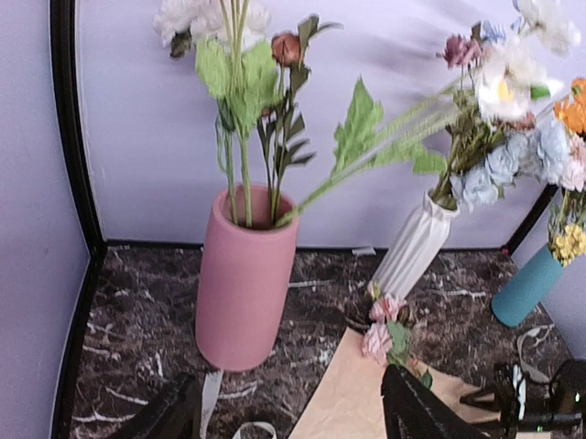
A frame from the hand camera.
Prompt: Forward distance along the gripper's axis, fingertips to the kraft paper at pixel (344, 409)? Use cm.
Response: 20.0 centimeters.

Prompt: The kraft paper — how much sideways and how much up or down to line up? Use cm.
Response: Go 8.7 centimeters to the right and 34.5 centimeters down.

